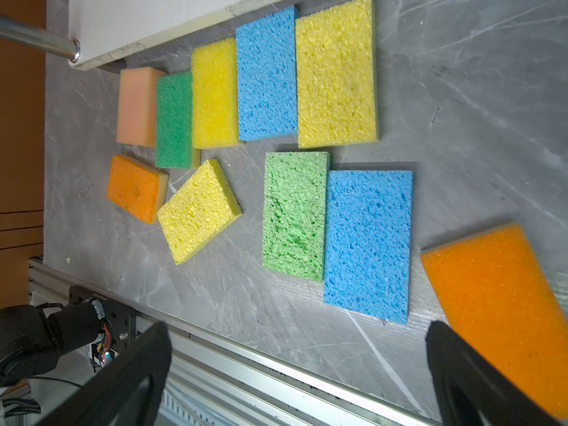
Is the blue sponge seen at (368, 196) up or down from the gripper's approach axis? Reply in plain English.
It's down in the gripper's frame.
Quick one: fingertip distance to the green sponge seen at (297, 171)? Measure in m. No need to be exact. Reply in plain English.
roughly 0.18 metres
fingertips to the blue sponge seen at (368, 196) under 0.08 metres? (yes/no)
no
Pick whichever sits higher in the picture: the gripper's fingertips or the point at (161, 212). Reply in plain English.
The point at (161, 212) is higher in the picture.
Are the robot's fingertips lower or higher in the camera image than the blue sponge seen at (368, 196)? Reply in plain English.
The robot's fingertips are lower in the camera image.
